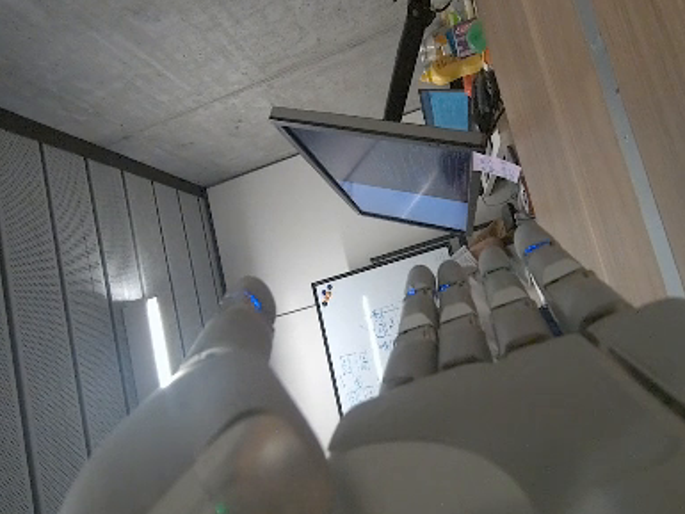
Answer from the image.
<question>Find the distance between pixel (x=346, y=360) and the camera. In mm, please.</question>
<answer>about 2118mm</answer>
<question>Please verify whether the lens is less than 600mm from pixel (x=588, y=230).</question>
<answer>yes</answer>
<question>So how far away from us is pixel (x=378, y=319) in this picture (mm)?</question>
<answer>about 2086mm</answer>
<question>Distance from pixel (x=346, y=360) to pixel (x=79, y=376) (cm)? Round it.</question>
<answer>about 117cm</answer>
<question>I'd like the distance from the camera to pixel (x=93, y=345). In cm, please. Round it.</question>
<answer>about 165cm</answer>
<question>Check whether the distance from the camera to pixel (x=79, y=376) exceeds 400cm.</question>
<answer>no</answer>
